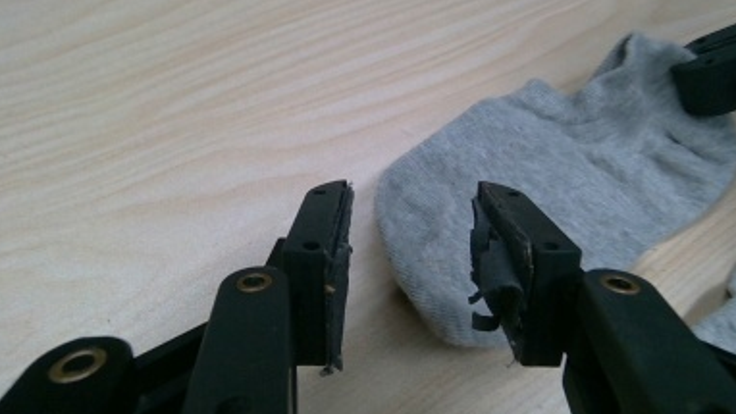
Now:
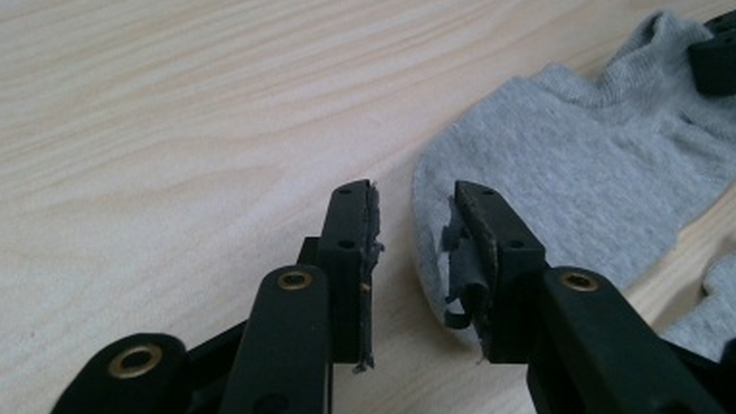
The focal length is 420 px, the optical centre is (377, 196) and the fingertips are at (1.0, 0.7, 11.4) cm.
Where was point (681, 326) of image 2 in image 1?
[705, 326]
